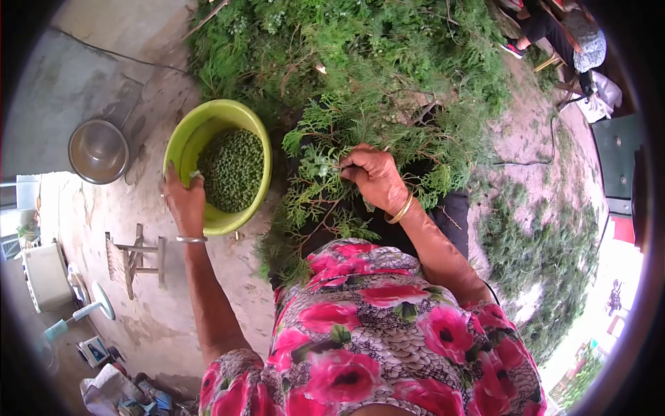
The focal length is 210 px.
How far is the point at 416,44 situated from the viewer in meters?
0.637

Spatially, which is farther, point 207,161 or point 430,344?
point 207,161

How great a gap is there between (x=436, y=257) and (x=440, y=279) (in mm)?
38

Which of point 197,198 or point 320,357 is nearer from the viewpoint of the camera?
point 320,357

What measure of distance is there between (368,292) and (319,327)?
0.076m

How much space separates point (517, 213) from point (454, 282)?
0.863 metres

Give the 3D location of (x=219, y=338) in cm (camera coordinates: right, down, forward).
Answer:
(-15.7, 21.0, 24.4)

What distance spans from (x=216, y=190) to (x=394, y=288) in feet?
2.488

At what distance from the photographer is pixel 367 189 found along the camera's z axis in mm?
291

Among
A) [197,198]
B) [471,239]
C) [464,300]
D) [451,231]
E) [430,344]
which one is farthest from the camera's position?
[471,239]

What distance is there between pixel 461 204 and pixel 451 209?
0.088ft

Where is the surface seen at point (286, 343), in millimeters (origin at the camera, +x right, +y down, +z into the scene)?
(-40, 159, 195)

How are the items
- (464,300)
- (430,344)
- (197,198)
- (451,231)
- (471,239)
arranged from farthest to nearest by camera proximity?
(471,239) → (451,231) → (197,198) → (464,300) → (430,344)

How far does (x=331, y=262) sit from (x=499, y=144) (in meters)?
0.937

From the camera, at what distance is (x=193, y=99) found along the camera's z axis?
80.2 cm

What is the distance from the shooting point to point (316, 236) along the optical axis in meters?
0.349

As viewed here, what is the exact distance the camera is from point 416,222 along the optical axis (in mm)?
284

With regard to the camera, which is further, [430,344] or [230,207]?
[230,207]

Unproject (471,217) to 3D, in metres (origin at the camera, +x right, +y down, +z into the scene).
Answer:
(0.621, 0.074, 0.735)

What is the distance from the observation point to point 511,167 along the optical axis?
69.4 centimetres

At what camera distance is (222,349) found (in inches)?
9.37

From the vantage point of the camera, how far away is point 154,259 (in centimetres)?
85.9

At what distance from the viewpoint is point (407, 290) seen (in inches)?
8.85
